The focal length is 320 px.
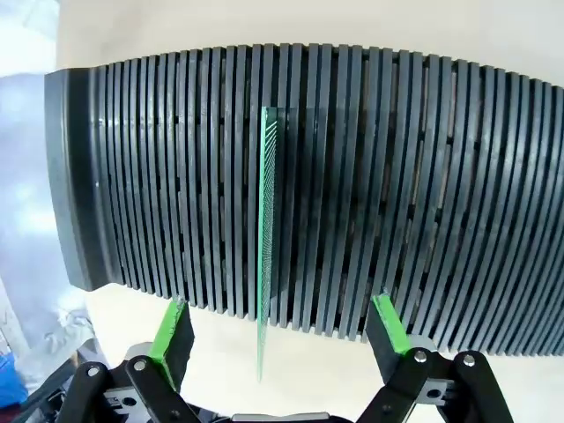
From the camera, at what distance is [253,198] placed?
0.616ft

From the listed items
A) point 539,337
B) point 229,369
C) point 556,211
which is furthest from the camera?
point 229,369

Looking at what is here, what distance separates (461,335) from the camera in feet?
0.580

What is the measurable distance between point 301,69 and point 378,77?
4.2cm

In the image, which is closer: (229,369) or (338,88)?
(338,88)

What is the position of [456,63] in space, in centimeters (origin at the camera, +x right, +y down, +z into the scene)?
(9.3, -8.1, 13.7)

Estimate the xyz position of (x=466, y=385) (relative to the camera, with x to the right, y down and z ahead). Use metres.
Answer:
(0.057, 0.052, 0.076)

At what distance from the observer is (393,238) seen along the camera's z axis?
0.173 m

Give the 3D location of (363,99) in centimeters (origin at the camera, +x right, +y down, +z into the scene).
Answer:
(4.3, -6.2, 15.7)

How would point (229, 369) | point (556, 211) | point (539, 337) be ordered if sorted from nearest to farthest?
point (556, 211) → point (539, 337) → point (229, 369)

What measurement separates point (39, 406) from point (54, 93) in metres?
2.689

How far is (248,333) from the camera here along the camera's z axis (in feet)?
0.805

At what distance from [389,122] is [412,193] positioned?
0.040 metres

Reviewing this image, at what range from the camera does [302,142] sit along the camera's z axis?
0.174 meters

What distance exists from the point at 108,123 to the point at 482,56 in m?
0.249

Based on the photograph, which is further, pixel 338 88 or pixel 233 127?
pixel 233 127

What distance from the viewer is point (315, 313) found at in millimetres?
208

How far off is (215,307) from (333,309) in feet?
0.288

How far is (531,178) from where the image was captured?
0.137 metres

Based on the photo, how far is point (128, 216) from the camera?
0.722 ft

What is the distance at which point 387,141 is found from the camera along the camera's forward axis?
0.521 feet

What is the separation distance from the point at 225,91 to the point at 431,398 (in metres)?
0.182

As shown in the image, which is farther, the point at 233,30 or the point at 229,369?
the point at 229,369
